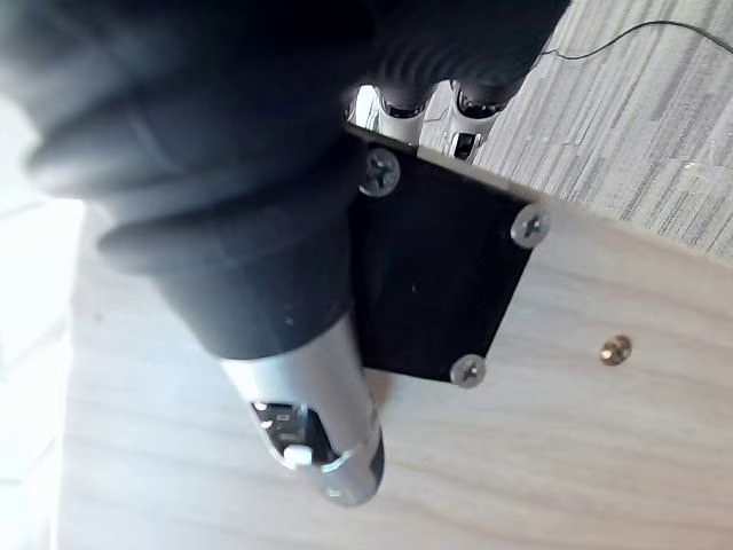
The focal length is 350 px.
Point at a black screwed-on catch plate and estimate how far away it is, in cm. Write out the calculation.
Pixel: (439, 264)
Edges: (384, 369), (463, 177)
Size in the image = sqrt((463 - 384)^2 + (369 - 177)^2) = 208 px
Real size: about 5.0 cm
Distance = focal length * real size / size in the image = 350 * 5.0 / 208 = 8.4 cm
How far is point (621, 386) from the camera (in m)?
0.102
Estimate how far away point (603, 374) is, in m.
0.100
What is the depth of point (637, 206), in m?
0.826
